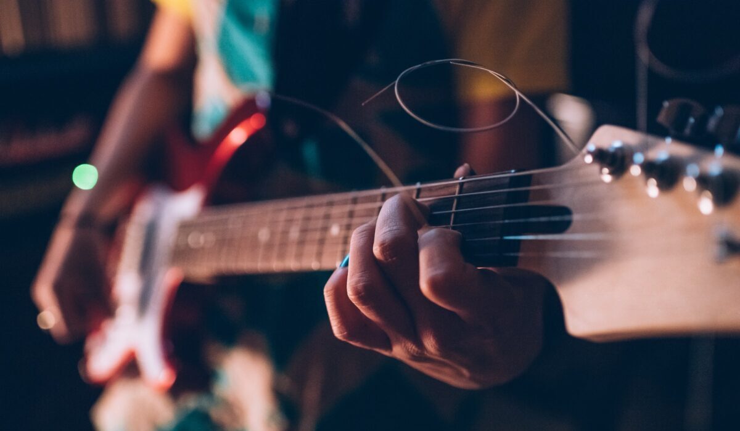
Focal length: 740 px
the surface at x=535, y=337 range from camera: 427 mm.
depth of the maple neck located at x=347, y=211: 467 mm.
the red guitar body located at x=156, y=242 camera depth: 824 mm.
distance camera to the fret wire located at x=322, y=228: 495 mm.
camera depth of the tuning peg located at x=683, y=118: 335 mm.
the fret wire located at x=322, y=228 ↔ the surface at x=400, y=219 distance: 108 mm.
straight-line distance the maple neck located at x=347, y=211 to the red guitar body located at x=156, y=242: 422 mm.
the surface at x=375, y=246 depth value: 397 mm.
